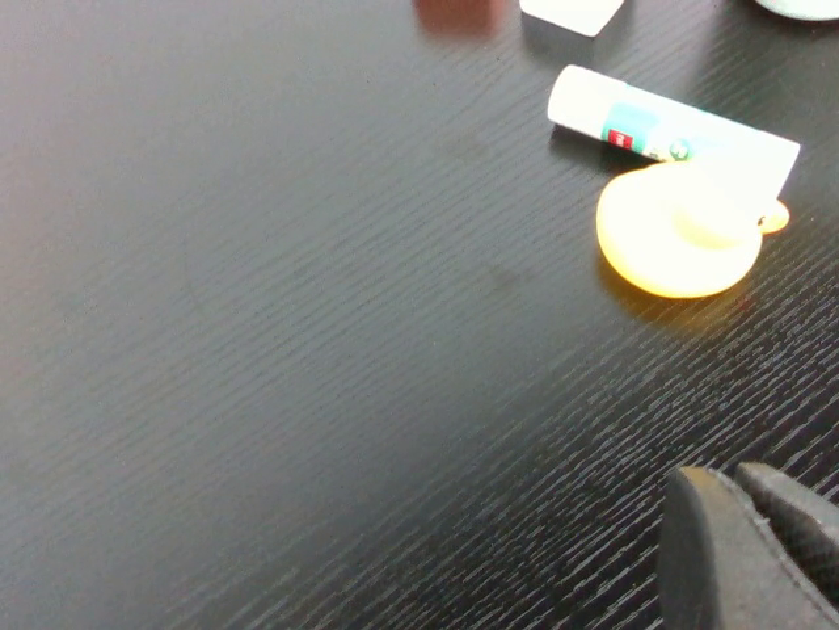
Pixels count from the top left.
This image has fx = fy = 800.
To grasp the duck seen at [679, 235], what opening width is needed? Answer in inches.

1.9 in

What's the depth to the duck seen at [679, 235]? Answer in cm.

22.8 cm

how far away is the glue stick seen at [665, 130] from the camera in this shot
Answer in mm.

254 mm

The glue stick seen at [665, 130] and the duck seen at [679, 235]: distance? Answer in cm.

4.5 cm

